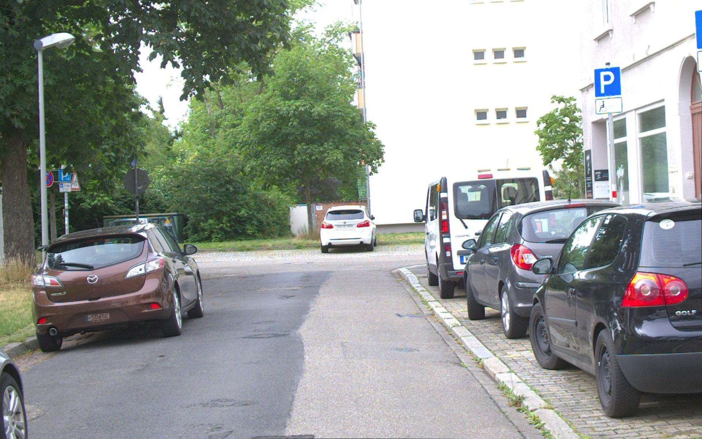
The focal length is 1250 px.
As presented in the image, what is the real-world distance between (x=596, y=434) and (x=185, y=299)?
27.2 feet

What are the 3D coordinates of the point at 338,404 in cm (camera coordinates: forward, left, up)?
(964, 8, -144)

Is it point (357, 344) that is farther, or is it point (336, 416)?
point (357, 344)

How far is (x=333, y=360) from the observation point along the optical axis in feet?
39.8

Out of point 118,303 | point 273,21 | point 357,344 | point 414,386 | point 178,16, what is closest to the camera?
point 414,386

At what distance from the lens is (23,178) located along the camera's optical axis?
25.9 meters

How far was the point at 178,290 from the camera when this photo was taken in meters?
15.2

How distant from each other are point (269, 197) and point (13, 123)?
101 ft

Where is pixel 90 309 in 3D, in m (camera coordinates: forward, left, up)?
(14.81, 3.06, -1.11)

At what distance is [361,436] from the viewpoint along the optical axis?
8.30m

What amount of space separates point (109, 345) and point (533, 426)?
7452 mm

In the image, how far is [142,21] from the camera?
2435 centimetres

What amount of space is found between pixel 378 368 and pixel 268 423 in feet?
9.69

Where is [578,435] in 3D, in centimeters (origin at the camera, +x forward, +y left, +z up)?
(823, -151, -144)

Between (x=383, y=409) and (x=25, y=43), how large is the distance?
16.5 m

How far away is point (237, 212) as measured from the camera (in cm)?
5489

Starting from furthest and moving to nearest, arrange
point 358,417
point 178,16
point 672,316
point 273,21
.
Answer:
point 273,21
point 178,16
point 358,417
point 672,316

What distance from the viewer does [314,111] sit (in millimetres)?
46310

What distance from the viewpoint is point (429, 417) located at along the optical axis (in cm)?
914

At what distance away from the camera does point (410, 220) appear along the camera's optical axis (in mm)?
57962

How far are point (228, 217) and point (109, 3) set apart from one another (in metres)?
27.8

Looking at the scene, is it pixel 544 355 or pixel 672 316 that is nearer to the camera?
pixel 672 316
